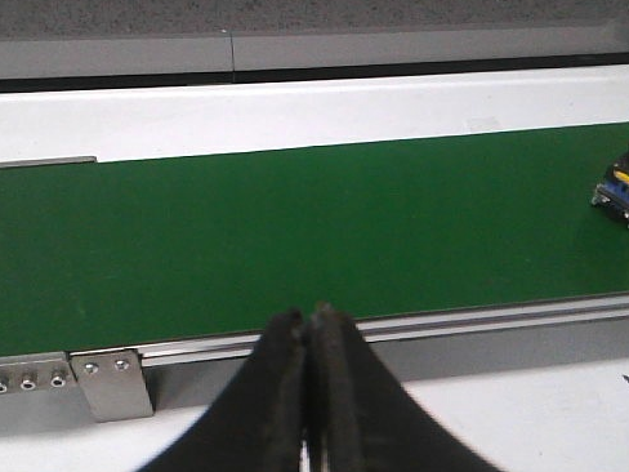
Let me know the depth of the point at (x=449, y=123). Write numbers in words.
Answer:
fifty-seven centimetres
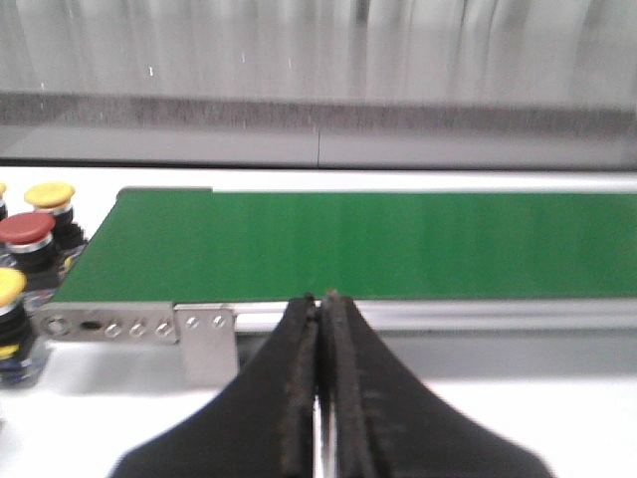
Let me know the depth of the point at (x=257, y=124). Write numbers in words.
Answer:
fifty-eight centimetres
